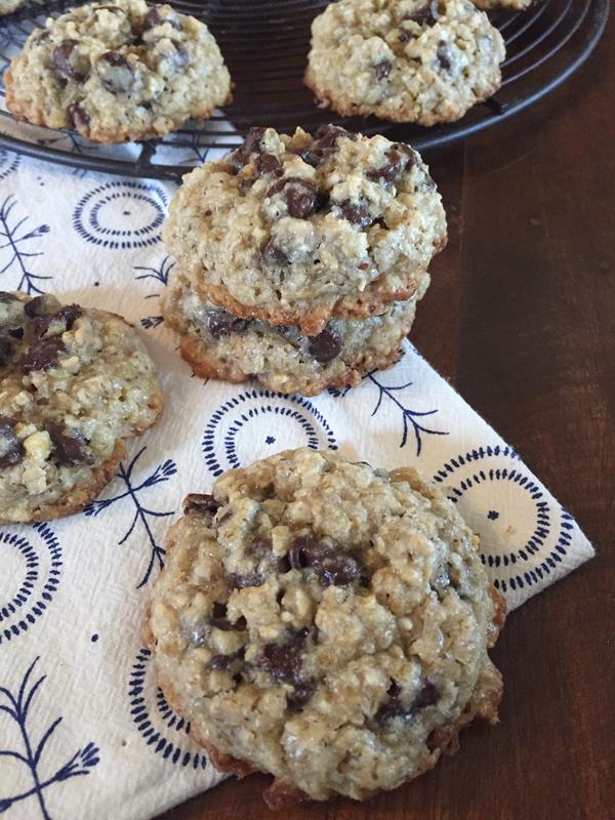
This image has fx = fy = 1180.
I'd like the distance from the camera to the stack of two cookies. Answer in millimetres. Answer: around 267 millimetres
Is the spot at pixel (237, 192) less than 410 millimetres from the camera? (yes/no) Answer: yes
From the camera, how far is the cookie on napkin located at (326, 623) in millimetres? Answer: around 237 millimetres
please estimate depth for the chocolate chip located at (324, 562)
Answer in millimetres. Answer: around 244 millimetres
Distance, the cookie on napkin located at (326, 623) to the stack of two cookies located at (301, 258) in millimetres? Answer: around 83 millimetres
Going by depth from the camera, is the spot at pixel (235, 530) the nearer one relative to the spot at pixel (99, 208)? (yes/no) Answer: yes
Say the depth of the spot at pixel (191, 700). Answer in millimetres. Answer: around 241 millimetres
